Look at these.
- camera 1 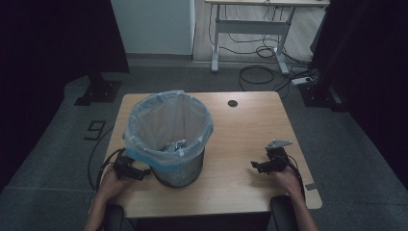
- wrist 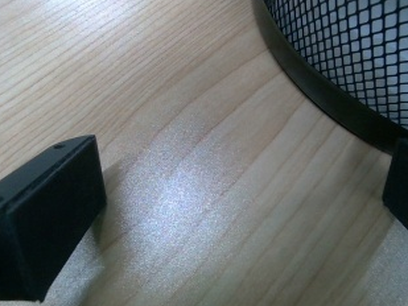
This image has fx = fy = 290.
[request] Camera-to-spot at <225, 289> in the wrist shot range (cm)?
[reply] Roughly 10.4 cm
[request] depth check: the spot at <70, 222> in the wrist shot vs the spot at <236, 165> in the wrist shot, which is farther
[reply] The spot at <236, 165> in the wrist shot
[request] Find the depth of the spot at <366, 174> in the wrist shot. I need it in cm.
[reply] Roughly 11.7 cm
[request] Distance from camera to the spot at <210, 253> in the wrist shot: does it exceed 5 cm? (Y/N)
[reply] Y
